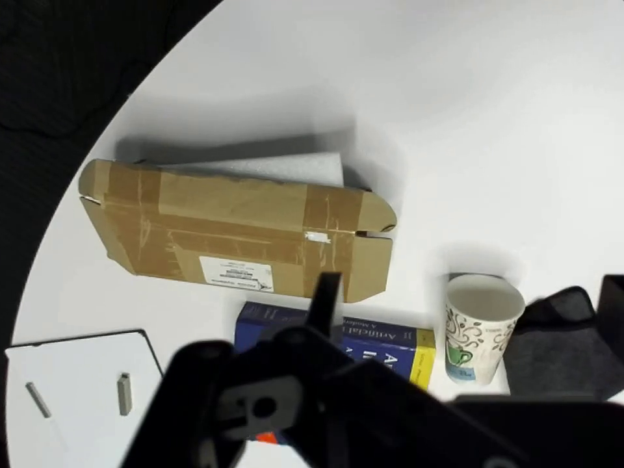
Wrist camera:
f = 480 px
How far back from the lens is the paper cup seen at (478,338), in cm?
51.8
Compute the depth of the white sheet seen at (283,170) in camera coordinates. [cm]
46.0
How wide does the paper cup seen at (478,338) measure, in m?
0.075
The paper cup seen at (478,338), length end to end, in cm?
13.1
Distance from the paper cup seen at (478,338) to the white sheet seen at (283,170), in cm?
27.2
